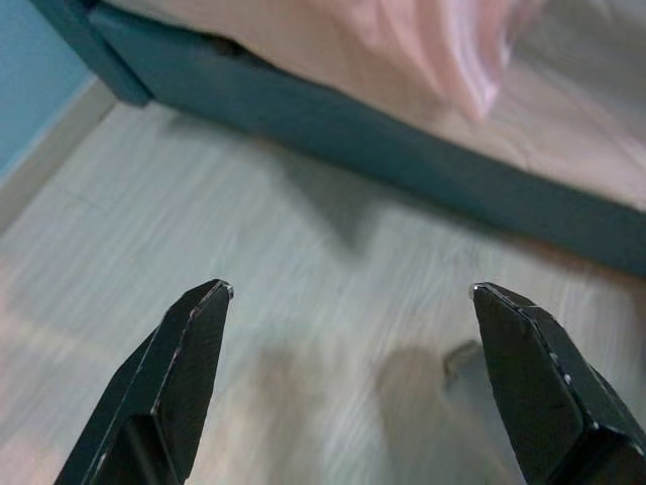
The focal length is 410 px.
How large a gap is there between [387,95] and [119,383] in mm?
380

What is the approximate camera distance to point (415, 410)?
0.52 metres

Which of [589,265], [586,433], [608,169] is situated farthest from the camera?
[589,265]

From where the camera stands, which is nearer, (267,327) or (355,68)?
(355,68)

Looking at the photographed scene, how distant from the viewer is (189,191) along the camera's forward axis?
0.73 meters

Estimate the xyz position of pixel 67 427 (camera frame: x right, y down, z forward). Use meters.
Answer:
(-0.370, 0.262, 0.595)

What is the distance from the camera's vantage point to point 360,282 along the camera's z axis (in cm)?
60.4

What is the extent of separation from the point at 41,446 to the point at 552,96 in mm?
755

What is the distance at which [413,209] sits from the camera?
0.64 meters

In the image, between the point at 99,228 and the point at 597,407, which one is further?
the point at 99,228

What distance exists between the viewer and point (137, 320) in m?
0.64

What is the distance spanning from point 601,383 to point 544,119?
33.1cm

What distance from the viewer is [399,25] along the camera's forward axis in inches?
7.77

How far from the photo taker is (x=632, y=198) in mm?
355

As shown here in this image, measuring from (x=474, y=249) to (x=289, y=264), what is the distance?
0.27m

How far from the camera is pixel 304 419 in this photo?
1.777ft

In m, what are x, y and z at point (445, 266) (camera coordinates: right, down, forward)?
(0.170, 0.032, 0.594)

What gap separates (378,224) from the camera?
2.084 ft

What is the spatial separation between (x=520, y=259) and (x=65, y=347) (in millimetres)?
694

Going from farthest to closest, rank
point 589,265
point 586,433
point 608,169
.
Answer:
point 589,265 → point 608,169 → point 586,433

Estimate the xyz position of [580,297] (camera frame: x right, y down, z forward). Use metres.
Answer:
(0.337, 0.071, 0.550)

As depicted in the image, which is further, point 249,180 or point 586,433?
point 249,180

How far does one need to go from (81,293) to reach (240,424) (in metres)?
0.35
